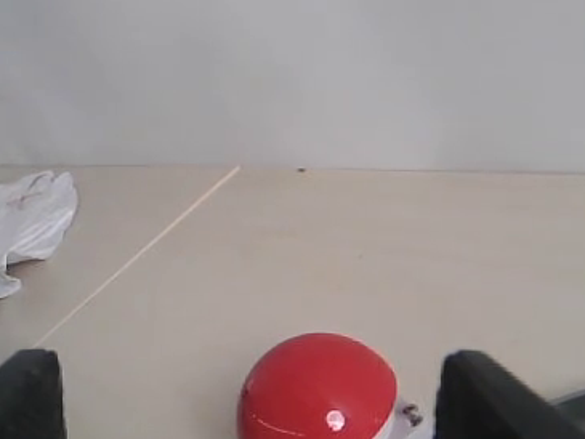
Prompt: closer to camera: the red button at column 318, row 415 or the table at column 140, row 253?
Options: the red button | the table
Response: the red button

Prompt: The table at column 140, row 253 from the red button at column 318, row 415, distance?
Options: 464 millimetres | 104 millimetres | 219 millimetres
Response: 464 millimetres

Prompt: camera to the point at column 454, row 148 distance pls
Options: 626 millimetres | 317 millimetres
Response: 626 millimetres

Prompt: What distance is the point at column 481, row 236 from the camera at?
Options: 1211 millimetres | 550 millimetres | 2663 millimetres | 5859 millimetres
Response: 550 millimetres

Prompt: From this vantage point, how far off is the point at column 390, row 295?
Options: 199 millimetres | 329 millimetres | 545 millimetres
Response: 545 millimetres

